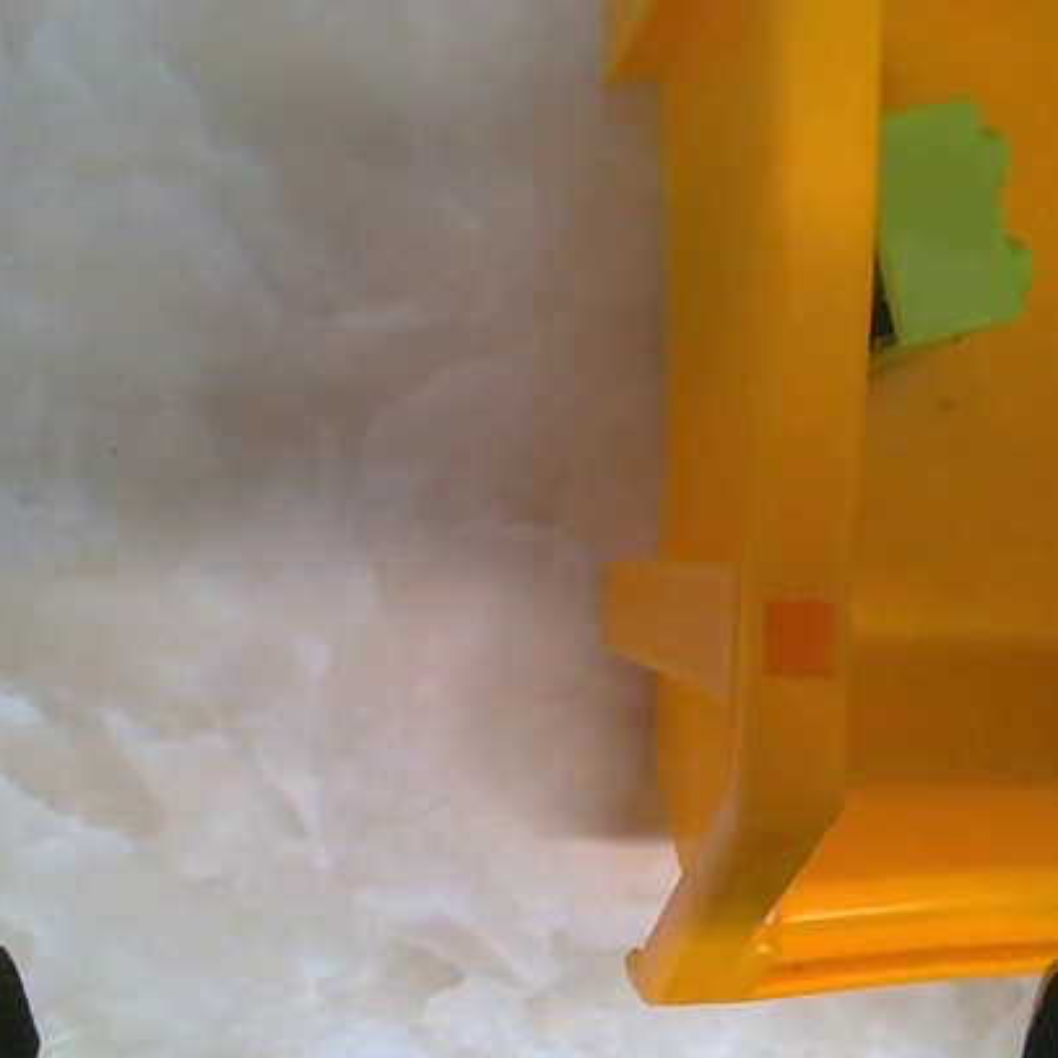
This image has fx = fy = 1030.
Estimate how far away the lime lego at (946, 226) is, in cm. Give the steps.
True span ≈ 3.2 cm
Opposite edges: (921, 104), (968, 333)
Span in the image = √((968 - 921)² + (333 - 104)²) = 234 px
Distance from the camera = focal length · true span / span in the image = 1030 · 3.2 / 234 = 14.1 cm
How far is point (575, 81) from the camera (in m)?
0.17
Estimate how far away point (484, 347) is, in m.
0.17
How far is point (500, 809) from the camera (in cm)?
17.2
